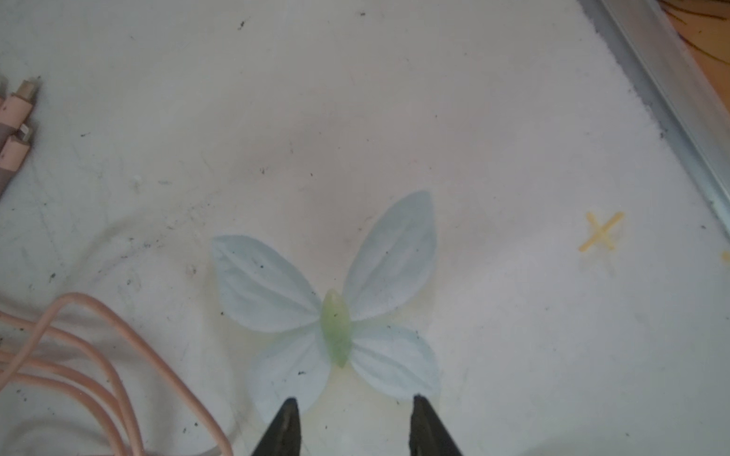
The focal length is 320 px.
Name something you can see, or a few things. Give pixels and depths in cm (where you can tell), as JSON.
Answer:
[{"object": "printed butterfly", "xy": [332, 321], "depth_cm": 14.3}, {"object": "metal frame rail", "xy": [694, 107]}]

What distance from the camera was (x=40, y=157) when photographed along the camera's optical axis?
14.8cm

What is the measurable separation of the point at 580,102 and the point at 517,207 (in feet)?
0.175

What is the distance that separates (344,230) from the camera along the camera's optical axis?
146mm

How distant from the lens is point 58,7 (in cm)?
15.2

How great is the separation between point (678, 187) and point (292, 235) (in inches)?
6.88

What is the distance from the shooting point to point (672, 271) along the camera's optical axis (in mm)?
144

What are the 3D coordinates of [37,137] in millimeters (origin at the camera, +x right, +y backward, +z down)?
(-158, -149, -42)

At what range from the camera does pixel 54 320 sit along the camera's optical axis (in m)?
0.143

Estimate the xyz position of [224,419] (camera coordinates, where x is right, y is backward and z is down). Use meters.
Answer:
(-0.065, -0.141, 0.082)

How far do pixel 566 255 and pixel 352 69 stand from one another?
0.126 metres

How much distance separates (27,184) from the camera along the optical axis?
147 mm

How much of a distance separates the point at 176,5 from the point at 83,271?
127 millimetres

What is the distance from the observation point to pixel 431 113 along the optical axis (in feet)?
0.485

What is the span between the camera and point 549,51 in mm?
149
